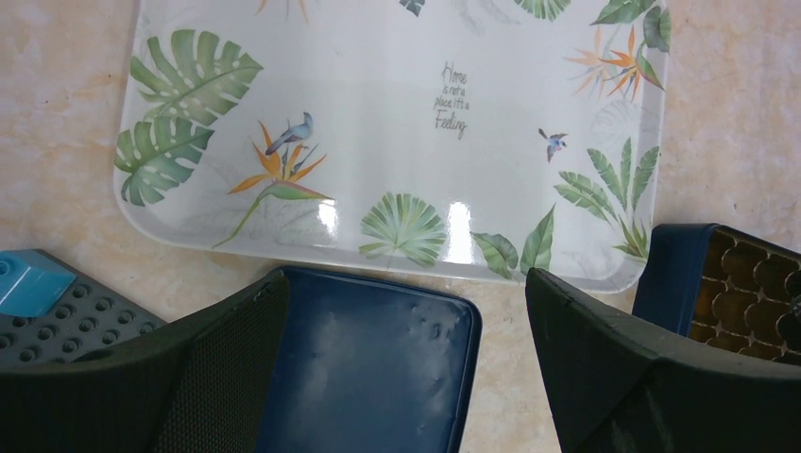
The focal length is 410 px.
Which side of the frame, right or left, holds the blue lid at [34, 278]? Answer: left
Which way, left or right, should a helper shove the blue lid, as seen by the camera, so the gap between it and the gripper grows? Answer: left
